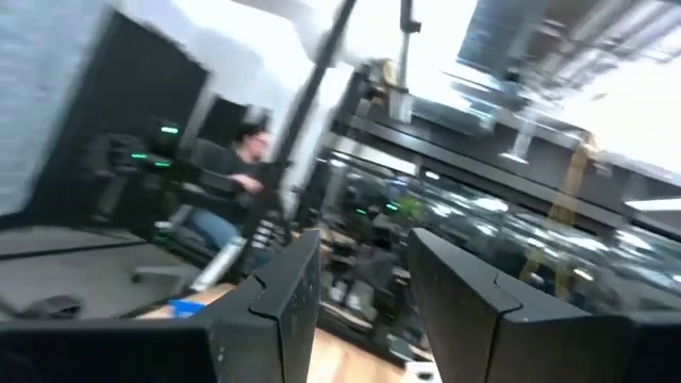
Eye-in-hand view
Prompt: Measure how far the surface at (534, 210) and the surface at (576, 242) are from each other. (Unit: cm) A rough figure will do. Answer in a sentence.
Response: The distance separating the surface at (534, 210) and the surface at (576, 242) is roughly 61 cm.

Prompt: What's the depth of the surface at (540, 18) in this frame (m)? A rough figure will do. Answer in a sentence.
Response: The range from the camera to the surface at (540, 18) is 2.64 m.

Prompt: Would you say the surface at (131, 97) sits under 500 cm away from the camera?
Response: Yes.

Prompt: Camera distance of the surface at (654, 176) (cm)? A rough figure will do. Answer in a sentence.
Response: From where the picture was taken, the surface at (654, 176) is about 391 cm away.

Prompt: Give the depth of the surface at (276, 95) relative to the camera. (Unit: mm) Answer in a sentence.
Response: The surface at (276, 95) lies at roughly 3852 mm from the camera.

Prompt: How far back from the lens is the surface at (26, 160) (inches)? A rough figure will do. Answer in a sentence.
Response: The z-distance from the camera to the surface at (26, 160) is 86 in.

